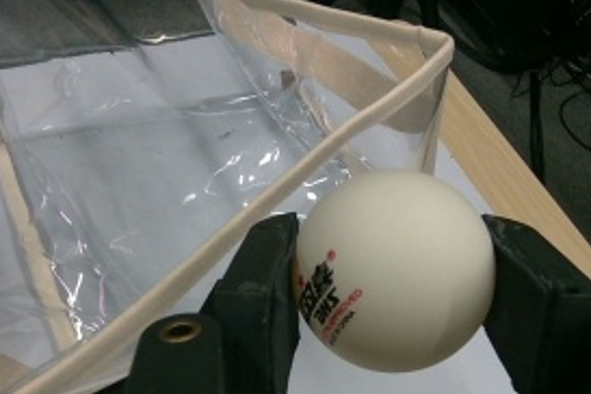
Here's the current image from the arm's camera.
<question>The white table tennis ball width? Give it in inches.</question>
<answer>1.4</answer>
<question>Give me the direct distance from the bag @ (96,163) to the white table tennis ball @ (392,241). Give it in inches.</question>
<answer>13.2</answer>
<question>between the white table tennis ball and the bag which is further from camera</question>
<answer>bag</answer>
